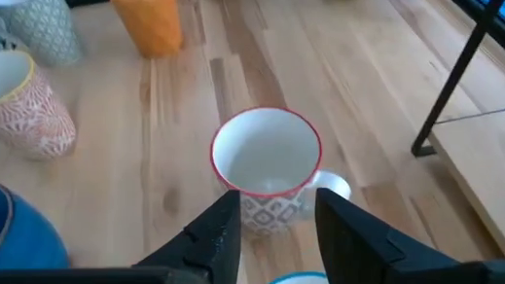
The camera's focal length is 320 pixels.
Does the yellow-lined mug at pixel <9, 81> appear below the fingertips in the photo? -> No.
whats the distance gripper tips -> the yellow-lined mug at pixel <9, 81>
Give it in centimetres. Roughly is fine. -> Distance is 36 centimetres.
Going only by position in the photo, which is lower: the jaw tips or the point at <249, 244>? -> The point at <249, 244> is lower in the photo.
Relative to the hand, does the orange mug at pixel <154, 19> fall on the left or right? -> From what I can see, left.
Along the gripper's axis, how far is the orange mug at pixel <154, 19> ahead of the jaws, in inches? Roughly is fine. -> About 14 inches along the axis.
